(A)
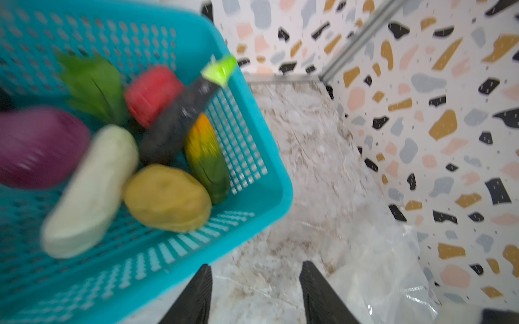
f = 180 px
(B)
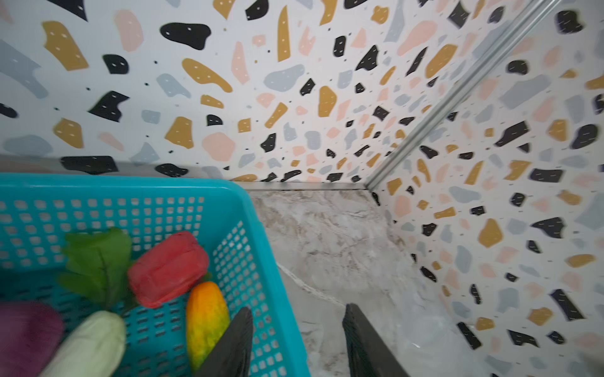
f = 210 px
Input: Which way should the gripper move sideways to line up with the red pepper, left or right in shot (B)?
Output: Left
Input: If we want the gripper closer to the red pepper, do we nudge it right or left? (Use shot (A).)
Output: Left
